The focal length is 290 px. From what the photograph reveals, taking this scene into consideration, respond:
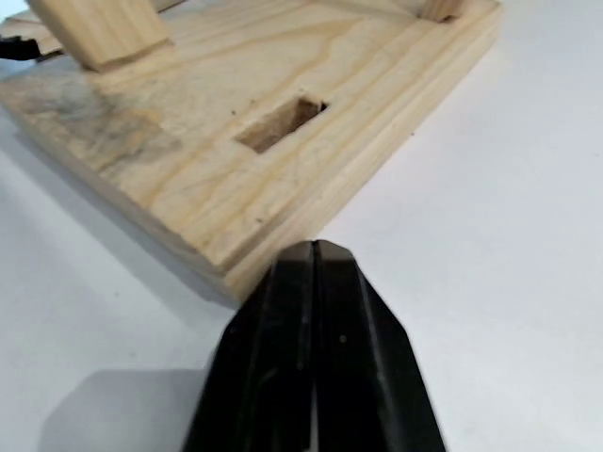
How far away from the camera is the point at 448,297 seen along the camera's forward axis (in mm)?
89

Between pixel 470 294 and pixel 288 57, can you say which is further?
pixel 288 57

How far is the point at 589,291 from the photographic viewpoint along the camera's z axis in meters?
0.091

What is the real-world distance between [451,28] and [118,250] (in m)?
0.187

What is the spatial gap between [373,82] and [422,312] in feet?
0.305

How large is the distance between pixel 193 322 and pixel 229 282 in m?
0.021

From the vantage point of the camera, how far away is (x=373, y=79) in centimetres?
12.0

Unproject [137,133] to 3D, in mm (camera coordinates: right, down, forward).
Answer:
(-60, -38, 102)

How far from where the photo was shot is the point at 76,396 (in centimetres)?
7.9

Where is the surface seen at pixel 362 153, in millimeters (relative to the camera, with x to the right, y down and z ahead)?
(20, -31, 102)

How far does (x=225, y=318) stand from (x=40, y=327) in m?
0.059

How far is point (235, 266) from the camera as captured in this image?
7.7cm

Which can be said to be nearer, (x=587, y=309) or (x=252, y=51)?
(x=587, y=309)

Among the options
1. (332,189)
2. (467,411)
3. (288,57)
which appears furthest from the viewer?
(288,57)

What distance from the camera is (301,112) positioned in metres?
0.115

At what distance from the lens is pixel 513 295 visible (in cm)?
9.0

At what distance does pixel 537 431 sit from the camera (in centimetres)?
6.9

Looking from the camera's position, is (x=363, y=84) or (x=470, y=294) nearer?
(x=470, y=294)

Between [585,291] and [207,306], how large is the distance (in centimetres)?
12.1

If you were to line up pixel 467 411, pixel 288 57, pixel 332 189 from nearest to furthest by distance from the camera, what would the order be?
1. pixel 467 411
2. pixel 332 189
3. pixel 288 57

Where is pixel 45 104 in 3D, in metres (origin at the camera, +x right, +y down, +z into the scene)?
(-0.108, -0.057, 0.117)

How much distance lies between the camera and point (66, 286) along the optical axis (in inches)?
3.82

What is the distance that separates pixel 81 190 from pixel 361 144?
11.6 cm
